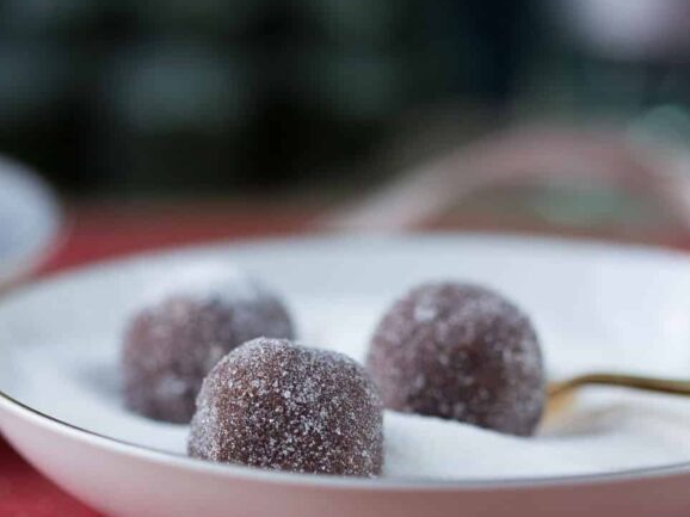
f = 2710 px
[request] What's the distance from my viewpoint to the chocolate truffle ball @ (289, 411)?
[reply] Around 37.8 cm.
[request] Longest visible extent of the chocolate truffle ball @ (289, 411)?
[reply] Around 2.6 cm.
